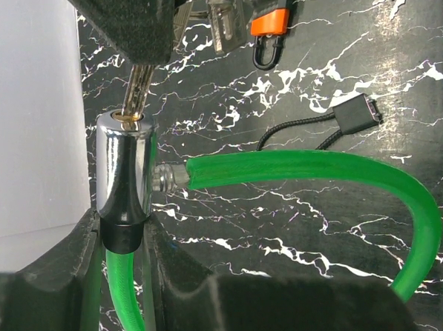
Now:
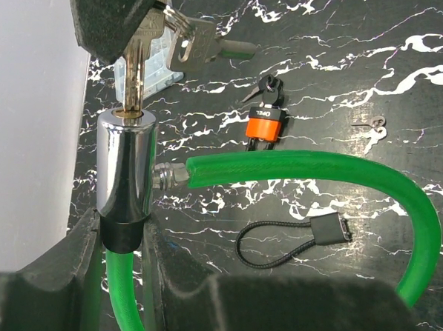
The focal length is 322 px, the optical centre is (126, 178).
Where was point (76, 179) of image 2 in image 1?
[87, 127]
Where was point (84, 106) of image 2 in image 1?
[80, 50]
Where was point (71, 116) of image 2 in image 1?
[70, 64]
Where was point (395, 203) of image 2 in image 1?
[432, 67]
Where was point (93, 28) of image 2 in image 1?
moved
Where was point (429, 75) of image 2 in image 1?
out of view
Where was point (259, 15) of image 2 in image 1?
out of view
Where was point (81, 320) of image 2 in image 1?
on the gripper
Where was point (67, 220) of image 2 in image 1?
[87, 169]
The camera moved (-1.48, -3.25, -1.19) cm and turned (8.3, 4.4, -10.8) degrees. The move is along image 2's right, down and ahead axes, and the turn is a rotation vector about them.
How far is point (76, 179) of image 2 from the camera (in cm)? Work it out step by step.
Match in image 1: (87, 127)
Lens distortion: small
Without the rotation = (87, 127) rotated by (-8.3, -4.4, 10.8) degrees = (68, 165)
Disparity in y = 165 - 179 = -14 px
Pixels from centre = 165 - 178 = -13 px
Depth = (focal length * move down - pixels from centre * move ahead) / disparity = (322 * (-3.25) - (-13) * (-1.19)) / (-14) = (-1046.5 - 15.47) / (-14) = -1061.97 / (-14) = 75.9 cm
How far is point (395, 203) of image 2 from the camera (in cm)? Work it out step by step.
Match in image 1: (432, 67)
Lens distortion: too large to triangulate
Estimated depth ~ 33.7 cm
